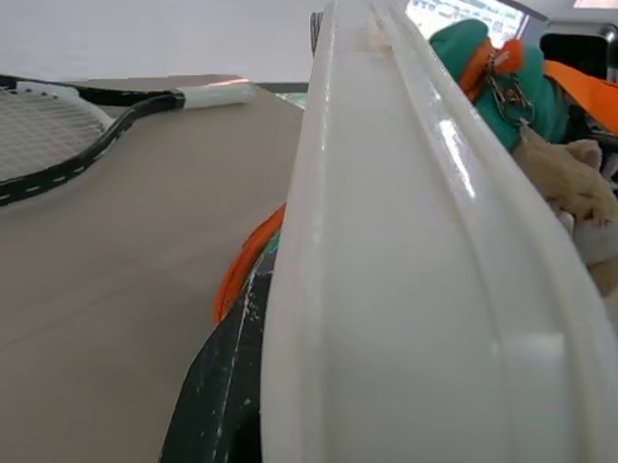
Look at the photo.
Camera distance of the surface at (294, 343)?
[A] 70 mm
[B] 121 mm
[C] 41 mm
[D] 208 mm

A

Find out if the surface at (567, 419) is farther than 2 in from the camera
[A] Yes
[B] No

A

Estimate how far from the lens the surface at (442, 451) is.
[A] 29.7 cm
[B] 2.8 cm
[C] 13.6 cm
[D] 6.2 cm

D

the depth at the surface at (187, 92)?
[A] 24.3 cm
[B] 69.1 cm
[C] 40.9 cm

B

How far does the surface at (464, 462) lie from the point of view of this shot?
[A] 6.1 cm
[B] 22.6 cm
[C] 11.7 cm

A

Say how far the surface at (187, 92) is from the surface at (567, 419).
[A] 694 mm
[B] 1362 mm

A

